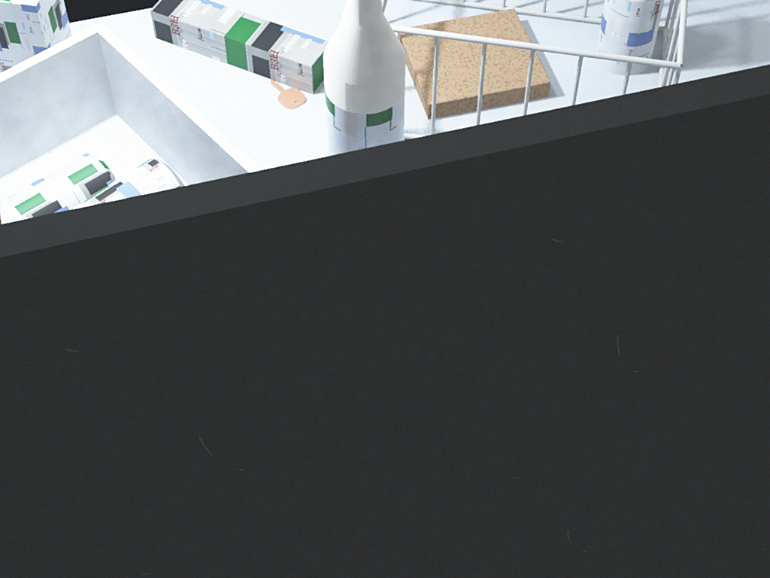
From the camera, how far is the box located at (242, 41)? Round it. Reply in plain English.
Depth: 141 cm.
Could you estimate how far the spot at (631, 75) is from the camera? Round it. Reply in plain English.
That's 144 cm.
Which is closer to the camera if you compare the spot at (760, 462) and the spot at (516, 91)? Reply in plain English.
I'd say the spot at (760, 462).
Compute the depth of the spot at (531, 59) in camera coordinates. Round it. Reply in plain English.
Looks like 126 cm.
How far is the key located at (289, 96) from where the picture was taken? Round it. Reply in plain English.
Close to 142 cm.
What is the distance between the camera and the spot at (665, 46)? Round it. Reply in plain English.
I'd say 143 cm.
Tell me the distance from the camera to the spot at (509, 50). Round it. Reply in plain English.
Roughly 143 cm.
